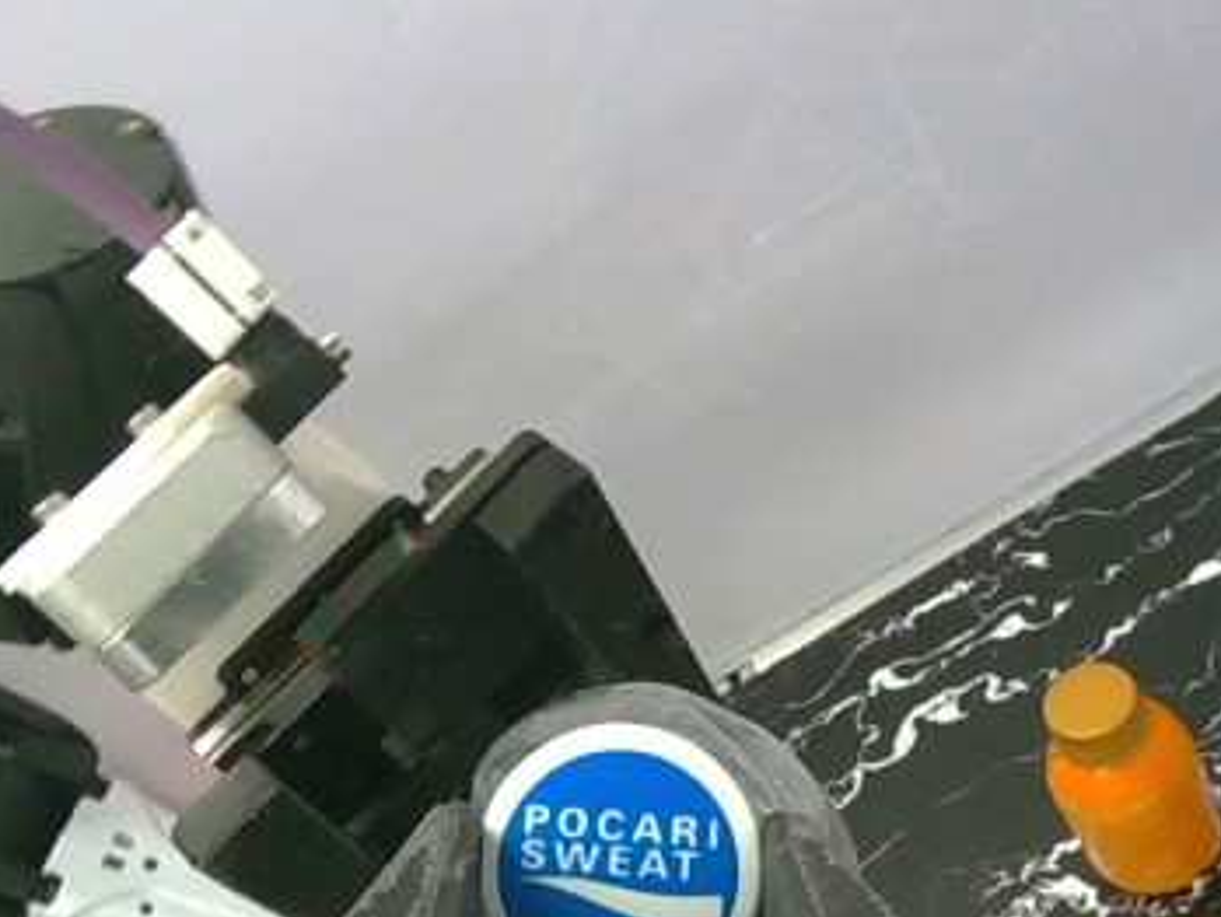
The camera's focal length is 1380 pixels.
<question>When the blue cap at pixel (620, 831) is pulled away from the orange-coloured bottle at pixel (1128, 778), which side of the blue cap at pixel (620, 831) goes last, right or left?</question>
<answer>right</answer>
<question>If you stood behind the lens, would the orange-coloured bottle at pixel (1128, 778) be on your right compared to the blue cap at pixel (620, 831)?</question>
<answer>yes</answer>
